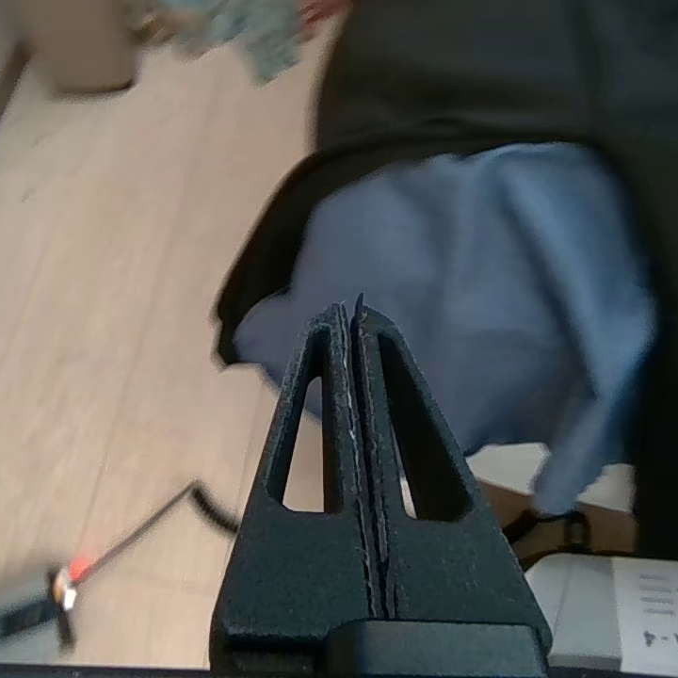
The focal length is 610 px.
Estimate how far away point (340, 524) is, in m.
0.079
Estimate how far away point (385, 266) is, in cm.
35.1
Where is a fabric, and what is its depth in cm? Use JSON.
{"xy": [478, 246], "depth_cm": 33.0}
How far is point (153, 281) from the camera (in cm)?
99.5
